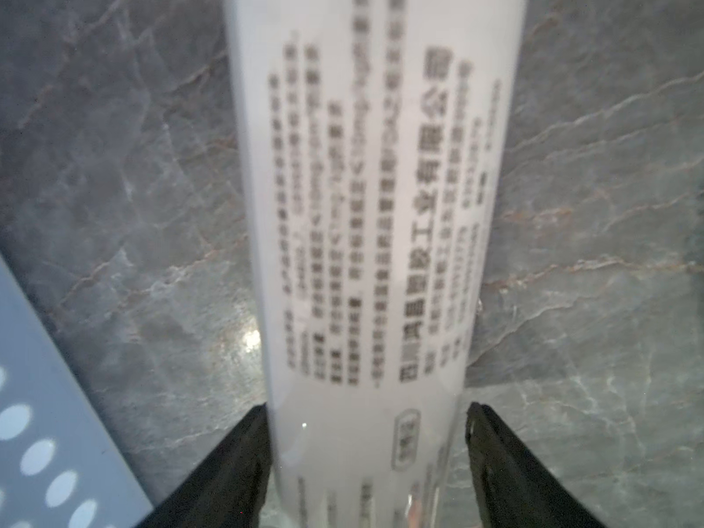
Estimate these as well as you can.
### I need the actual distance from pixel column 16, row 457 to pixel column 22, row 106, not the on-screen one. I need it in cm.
About 10.1cm, straight-line.

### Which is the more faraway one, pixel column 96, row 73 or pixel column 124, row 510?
Pixel column 124, row 510 is more distant.

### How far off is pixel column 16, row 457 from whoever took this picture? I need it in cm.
About 10.1cm from the camera.

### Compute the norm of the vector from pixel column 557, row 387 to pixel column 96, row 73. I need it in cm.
Straight line: 16.8cm.

